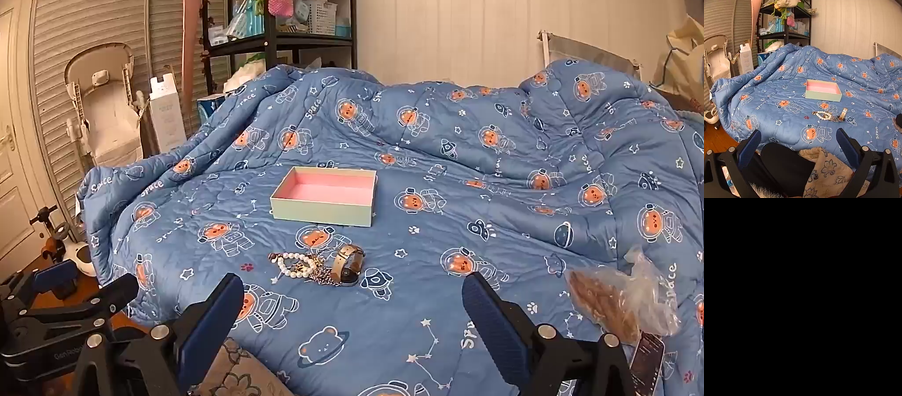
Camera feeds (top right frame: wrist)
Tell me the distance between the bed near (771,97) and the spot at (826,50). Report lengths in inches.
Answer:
approx 56.4 inches
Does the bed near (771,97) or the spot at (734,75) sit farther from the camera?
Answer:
The spot at (734,75) lies farther out.
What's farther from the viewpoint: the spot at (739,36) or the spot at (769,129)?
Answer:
The spot at (739,36) lies farther out.
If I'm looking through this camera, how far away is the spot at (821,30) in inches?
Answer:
Approximately 51.1 inches.
